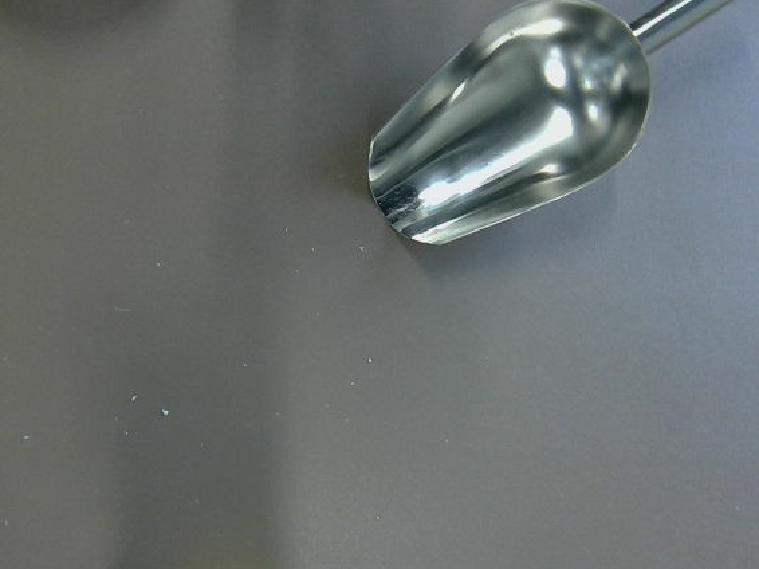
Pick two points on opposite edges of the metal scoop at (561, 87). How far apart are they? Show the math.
True size ≈ 9.4 cm
Edges: (499, 18), (622, 156)
Apparent size = √((622 − 499)² + (156 − 18)²) = 185 px
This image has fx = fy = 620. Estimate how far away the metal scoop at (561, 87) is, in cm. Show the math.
Depth = focal length × true size / apparent size = 620 × 9.4 / 185 = 31.5 cm
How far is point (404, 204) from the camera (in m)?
0.339
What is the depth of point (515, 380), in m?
0.346
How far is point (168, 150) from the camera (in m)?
0.355
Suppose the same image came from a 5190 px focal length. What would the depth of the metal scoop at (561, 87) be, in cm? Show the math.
Depth = focal length × true size / apparent size = 5190 × 9.4 / 185 = 263.7 cm
